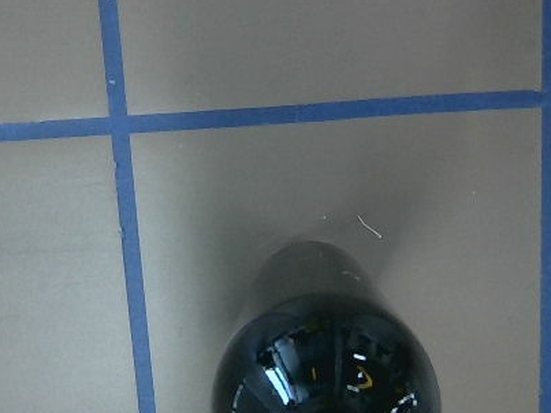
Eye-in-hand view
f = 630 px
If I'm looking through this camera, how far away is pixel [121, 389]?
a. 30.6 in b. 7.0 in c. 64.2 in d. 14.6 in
d. 14.6 in
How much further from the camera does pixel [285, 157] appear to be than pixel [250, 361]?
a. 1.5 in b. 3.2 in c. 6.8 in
c. 6.8 in
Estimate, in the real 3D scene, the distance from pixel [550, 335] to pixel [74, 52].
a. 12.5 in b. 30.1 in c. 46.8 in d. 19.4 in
a. 12.5 in
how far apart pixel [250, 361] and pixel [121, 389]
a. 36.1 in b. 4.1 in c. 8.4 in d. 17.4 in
c. 8.4 in
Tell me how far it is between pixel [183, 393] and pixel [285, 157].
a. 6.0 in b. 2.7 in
a. 6.0 in
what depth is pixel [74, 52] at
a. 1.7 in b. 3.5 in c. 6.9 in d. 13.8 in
d. 13.8 in
